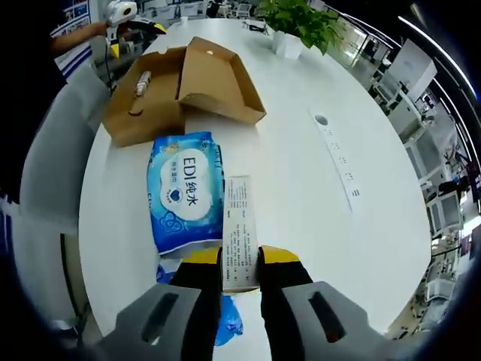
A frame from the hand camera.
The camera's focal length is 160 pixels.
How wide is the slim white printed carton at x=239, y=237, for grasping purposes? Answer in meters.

0.026 meters

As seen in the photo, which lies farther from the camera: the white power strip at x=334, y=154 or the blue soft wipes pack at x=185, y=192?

the white power strip

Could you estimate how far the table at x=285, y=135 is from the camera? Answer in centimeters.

32.7 centimeters

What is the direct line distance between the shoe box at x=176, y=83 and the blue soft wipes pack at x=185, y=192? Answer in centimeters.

34.3 centimeters

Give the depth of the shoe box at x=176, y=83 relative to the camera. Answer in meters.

0.365 meters

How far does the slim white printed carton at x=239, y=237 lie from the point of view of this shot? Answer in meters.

0.119 meters

